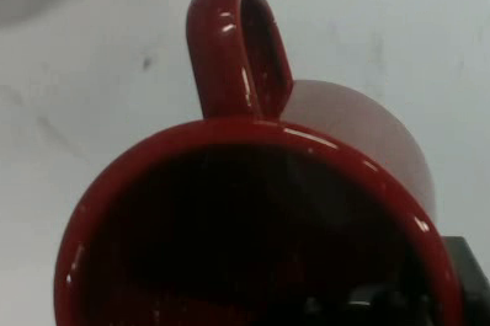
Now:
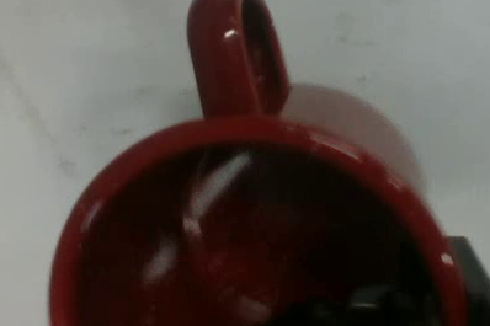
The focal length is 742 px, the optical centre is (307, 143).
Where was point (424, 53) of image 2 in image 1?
[411, 131]
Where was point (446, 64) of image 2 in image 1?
[428, 136]
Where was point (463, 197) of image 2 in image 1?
[460, 227]
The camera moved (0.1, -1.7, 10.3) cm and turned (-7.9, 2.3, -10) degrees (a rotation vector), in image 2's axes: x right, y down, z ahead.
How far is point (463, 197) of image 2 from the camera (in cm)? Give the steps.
Same point in image 1: (460, 227)
Lens distortion: small
Corrected for the turn = (460, 227) rotated by (7.9, -2.3, 10) degrees = (420, 147)
Shift in y = 147 − 197 = -50 px
Pixels from centre = 147 − 143 = 4 px
Depth = (focal length × move down − pixels from centre × move ahead) ÷ shift = (742 × (-1.7) − 4 × 10.3) ÷ (-50) = (-1261.4 − 41.2) ÷ (-50) = -1302.6 ÷ (-50) = 26.1 cm
